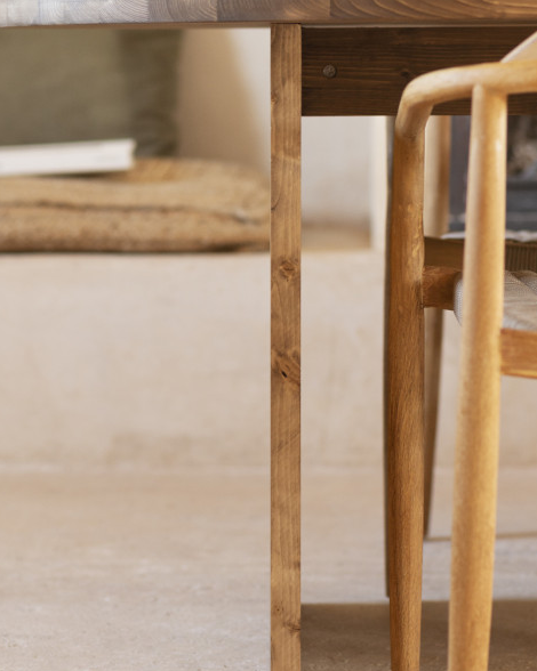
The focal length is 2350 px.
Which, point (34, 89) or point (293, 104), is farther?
point (34, 89)

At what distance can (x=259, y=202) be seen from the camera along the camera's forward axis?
422 cm

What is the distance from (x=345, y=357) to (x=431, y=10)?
1.96 metres

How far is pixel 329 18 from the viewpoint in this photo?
2.03 meters

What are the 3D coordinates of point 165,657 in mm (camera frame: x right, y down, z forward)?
(-105, 329, 2392)

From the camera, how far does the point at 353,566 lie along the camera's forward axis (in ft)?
9.85

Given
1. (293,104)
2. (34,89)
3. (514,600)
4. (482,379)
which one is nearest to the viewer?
(482,379)

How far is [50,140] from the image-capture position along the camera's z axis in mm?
4635

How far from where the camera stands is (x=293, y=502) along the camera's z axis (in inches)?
86.7

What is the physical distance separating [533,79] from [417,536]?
683 millimetres

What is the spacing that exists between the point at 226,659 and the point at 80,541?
0.84 metres

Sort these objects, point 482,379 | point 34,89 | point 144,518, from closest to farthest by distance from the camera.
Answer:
point 482,379, point 144,518, point 34,89

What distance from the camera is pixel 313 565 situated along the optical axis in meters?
3.02

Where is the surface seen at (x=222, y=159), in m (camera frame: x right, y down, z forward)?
(-0.10, -0.38, 5.12)

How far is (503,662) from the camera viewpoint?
7.79 feet

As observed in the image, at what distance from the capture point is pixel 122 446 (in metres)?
3.97

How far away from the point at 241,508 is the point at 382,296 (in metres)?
0.54

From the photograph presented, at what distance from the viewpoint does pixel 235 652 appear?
2.43 metres

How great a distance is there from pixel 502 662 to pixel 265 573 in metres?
0.61

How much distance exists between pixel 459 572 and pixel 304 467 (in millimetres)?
2171

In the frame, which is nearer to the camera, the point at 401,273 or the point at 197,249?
the point at 401,273

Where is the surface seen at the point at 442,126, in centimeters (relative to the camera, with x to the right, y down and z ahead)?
(23, -28, 315)
